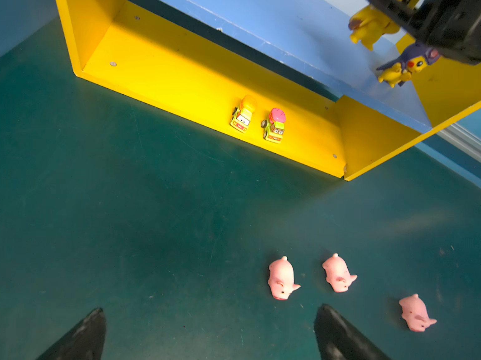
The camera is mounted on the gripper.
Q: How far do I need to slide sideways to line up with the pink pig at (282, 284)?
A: 0.088 m right.
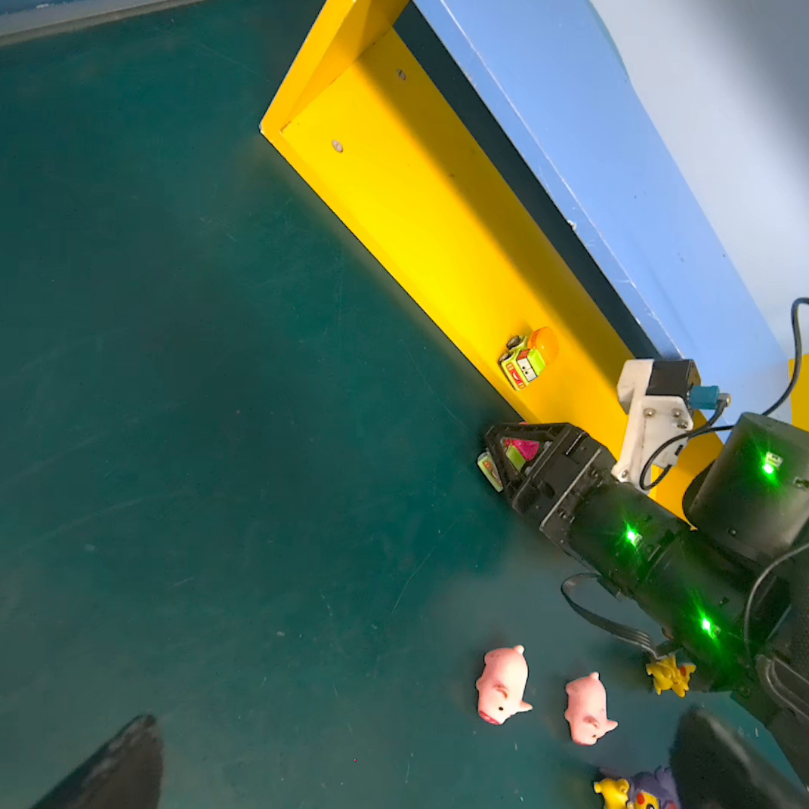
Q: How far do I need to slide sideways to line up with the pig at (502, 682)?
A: 0.055 m right.
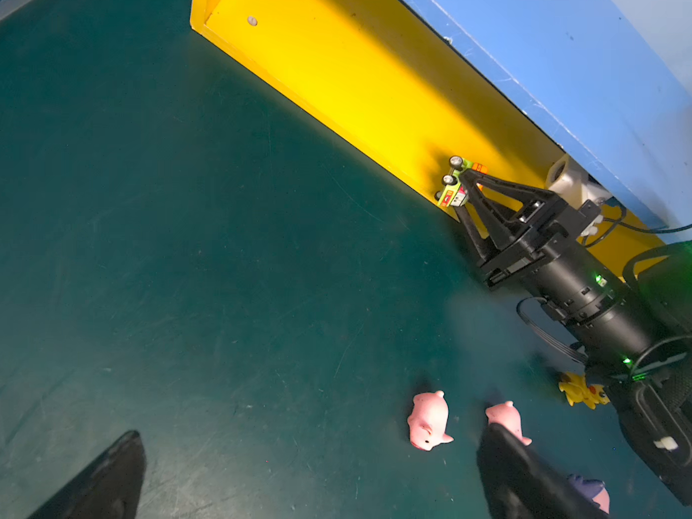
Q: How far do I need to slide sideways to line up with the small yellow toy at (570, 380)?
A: 0.303 m right.
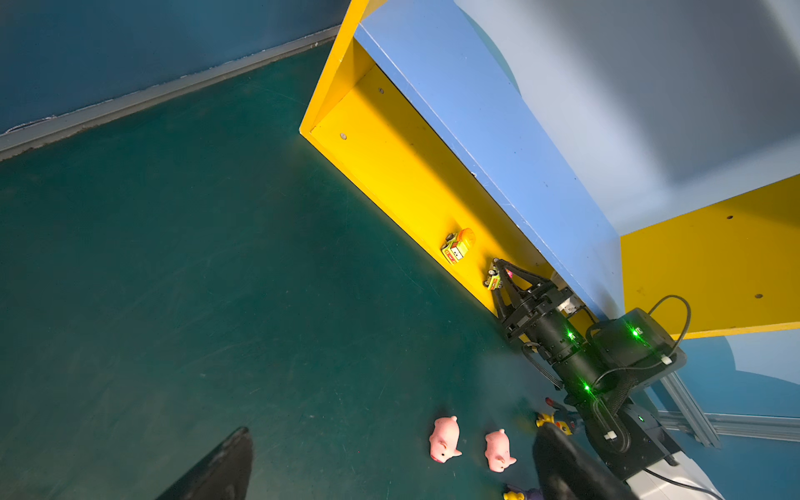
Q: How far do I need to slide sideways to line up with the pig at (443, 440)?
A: 0.056 m right.
